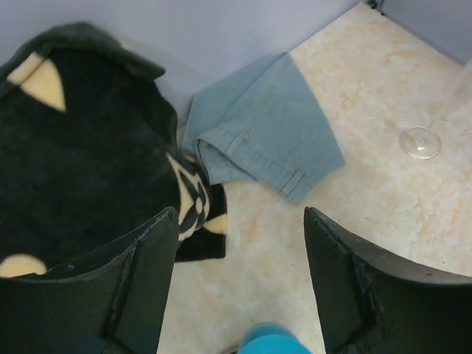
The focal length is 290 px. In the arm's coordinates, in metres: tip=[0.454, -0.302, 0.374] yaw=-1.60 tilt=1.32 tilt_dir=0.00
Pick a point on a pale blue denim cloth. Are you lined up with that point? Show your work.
Pale blue denim cloth: pixel (258, 125)
Where the gripper would land if it went straight down: (269, 281)
Gap right in the picture ≈ -0.007 m
Gap up in the picture ≈ 0.271 m
Picture right, in the arm's axes = (cos(yaw), sin(yaw)) = (cos(-1.60), sin(-1.60)) = (-0.029, -1.000)
Picture up, in the arm's axes = (-sin(yaw), cos(yaw)) = (1.000, -0.029)
Move = gap right × picture right + gap up × picture up = -0.007 × (-0.029, -1.000) + 0.271 × (1.000, -0.029) = (0.271, -0.001) m
Target = tip + move = (0.454, -0.302) + (0.271, -0.001) = (0.725, -0.303) m
Distance to move = √(0.271² + (-0.001)²) = 0.271 m
Lined up (within 0.02 m)? 0.271 ≥ 0.02, so no
